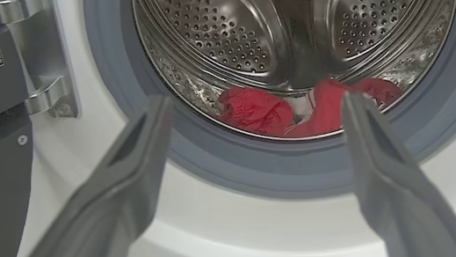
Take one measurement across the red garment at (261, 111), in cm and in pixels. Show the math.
Actual span ≈ 10.6 cm
Opposite edges: (219, 101), (293, 120)
Apparent span = √((293 - 219)² + (120 - 101)²) = 76 px
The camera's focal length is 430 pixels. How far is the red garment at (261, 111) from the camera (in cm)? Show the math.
Depth = focal length × actual span / apparent span = 430 × 10.6 / 76 = 60.0 cm
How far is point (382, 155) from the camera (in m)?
0.08
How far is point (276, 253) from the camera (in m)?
0.45
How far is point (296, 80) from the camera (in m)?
0.80
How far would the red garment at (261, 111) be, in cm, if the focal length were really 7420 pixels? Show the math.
Depth = focal length × actual span / apparent span = 7420 × 10.6 / 76 = 1034.9 cm
